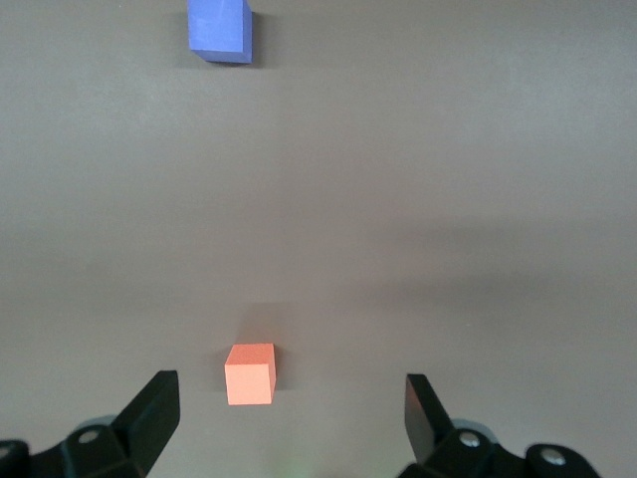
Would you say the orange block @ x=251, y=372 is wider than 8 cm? Nope
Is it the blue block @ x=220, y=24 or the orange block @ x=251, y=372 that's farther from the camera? The orange block, by depth.
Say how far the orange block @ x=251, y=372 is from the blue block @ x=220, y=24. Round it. 43 cm
